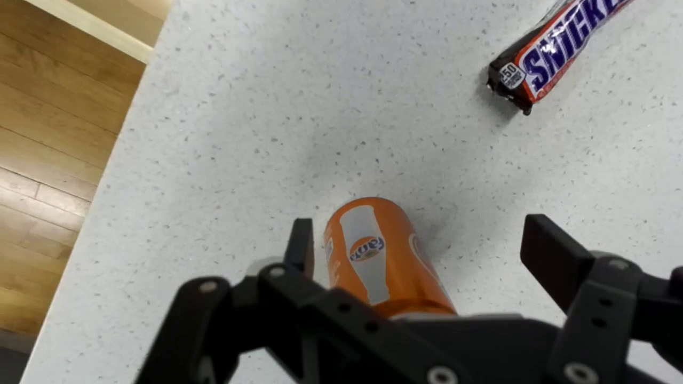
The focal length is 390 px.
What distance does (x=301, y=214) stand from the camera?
23.9cm

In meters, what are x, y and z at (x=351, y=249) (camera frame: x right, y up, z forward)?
(0.004, -0.029, 0.193)

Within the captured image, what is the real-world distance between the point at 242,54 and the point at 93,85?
1.027 meters

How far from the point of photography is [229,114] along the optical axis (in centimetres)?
20.6

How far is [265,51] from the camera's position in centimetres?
19.5

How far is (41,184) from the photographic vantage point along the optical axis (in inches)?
43.59

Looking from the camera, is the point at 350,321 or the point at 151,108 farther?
the point at 151,108

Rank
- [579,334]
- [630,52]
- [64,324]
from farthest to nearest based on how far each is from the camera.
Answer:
[64,324], [630,52], [579,334]

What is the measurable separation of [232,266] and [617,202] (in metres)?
0.259

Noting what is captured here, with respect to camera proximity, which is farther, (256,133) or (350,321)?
(256,133)

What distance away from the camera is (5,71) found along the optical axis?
97.2 centimetres

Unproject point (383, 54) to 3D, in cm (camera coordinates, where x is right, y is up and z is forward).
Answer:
(2.1, 7.2, 20.4)

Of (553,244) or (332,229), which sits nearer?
(553,244)

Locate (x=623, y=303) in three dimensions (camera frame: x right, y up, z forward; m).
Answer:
(0.066, -0.026, 0.093)

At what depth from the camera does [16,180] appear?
1.095m

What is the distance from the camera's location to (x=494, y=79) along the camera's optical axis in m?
0.205

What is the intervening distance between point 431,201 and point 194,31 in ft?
0.534

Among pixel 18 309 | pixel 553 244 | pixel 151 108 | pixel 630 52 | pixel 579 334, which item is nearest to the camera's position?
pixel 579 334

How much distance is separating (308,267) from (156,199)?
129 mm

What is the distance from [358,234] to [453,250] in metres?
0.096

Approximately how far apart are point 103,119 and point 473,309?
3.573 feet

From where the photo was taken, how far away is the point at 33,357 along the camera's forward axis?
0.262m

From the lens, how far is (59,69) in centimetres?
98.1
